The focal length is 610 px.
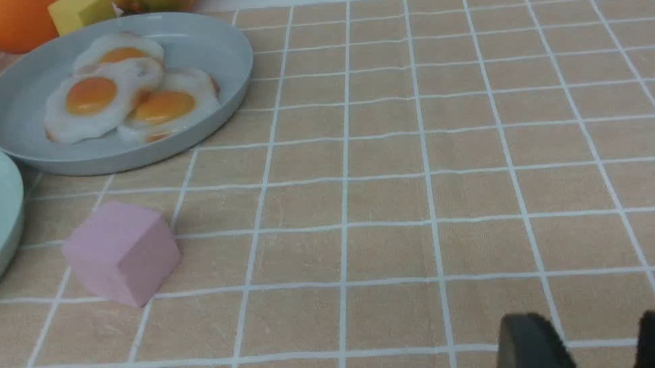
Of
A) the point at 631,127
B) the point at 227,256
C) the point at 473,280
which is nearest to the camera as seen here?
the point at 473,280

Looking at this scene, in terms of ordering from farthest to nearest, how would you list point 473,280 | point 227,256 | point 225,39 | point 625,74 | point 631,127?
point 225,39
point 625,74
point 631,127
point 227,256
point 473,280

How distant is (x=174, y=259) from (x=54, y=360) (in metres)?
0.071

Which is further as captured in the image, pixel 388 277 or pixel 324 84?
pixel 324 84

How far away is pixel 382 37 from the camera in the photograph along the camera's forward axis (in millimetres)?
476

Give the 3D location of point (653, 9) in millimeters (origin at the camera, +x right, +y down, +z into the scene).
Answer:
(245, -131, 460)

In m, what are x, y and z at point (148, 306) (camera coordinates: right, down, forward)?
(-0.087, 0.060, 0.300)

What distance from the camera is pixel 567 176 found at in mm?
333

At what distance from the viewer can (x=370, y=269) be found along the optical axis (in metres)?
0.300

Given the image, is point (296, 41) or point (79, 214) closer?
point (79, 214)

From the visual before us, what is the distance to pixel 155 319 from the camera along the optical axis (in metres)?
0.293

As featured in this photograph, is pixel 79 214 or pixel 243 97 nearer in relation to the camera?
pixel 79 214

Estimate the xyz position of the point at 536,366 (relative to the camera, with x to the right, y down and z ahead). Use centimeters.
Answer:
(3.2, 2.8, 9.0)

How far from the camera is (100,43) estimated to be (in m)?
0.493

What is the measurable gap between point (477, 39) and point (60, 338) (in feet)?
1.123

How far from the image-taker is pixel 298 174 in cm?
36.3

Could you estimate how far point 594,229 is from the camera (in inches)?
11.86

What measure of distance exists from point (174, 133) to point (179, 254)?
0.302 feet

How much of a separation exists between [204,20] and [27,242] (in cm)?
22.6

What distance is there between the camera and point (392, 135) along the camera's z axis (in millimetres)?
381

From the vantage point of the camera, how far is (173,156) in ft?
1.284

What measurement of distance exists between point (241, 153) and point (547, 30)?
24.7 cm

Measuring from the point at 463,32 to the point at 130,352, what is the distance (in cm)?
33.2
